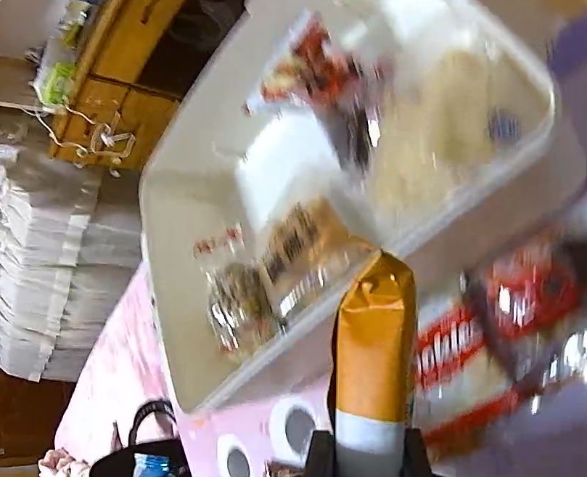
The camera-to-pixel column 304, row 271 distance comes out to 282 mm.
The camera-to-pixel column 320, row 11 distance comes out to 324 mm.
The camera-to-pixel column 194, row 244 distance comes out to 415 mm.
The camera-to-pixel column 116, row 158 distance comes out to 1410 mm.
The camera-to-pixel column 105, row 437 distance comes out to 1135 mm.
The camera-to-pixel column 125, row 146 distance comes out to 1384 mm.
